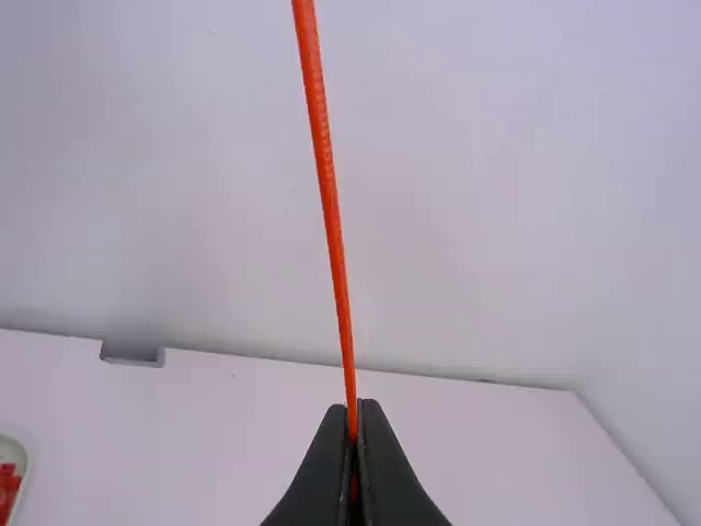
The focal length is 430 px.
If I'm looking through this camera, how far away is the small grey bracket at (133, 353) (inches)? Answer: I'd say 19.2 in.
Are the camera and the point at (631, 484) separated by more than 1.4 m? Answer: No.
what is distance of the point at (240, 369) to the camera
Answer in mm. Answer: It's 529 mm away.
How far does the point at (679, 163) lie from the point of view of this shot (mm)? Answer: I'd say 601 mm.
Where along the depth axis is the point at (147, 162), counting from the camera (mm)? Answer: I'd say 400 mm.
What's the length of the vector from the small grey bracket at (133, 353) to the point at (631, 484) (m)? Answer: Just about 0.766 m.
